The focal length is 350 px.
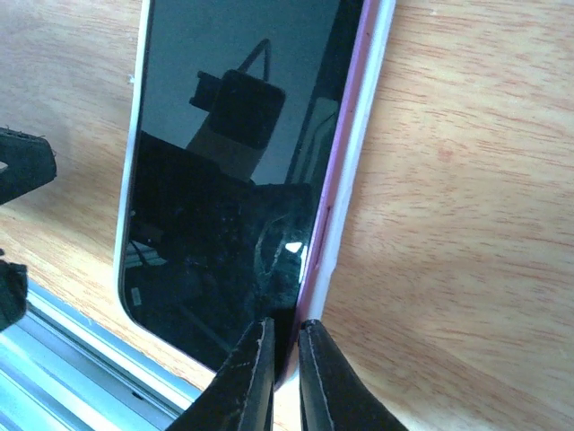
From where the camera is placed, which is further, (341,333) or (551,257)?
(341,333)

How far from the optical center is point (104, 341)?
0.148m

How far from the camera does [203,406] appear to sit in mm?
54

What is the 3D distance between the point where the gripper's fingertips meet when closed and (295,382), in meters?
0.030

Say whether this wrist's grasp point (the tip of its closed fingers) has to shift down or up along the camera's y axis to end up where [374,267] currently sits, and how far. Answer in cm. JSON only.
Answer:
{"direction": "up", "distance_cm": 1.8}

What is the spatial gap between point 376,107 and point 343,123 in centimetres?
1.3

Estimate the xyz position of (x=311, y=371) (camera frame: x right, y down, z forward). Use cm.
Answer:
(0.5, 3.1, 6.9)

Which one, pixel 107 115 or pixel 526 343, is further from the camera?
pixel 107 115

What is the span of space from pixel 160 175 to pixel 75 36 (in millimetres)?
73

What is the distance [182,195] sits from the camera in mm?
115

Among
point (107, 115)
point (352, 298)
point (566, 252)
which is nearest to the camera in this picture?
point (566, 252)

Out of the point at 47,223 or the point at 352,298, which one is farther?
the point at 47,223

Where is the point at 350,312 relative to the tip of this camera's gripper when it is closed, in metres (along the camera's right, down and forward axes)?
(0.019, -0.004, 0.011)

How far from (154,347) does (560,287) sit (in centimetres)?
13.4

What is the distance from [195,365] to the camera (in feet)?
0.428

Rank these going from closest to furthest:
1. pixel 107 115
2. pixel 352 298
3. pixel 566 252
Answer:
pixel 566 252
pixel 352 298
pixel 107 115

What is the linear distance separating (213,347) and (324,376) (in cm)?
6.6

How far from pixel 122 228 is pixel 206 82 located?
0.201 feet

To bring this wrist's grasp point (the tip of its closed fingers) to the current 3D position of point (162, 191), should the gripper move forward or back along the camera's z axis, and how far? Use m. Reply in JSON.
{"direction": "forward", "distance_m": 0.023}

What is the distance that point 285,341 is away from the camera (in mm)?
106

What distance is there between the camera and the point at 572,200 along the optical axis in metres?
0.084

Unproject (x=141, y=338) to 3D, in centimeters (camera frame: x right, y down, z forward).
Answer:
(-5.7, 5.0, 14.0)

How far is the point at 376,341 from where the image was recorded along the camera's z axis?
0.105 metres

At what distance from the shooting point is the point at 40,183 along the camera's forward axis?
13.5cm

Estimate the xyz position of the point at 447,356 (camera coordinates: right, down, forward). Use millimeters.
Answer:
(45, 40, 98)

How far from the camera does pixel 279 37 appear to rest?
9.7 cm

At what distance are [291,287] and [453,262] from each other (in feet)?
0.148
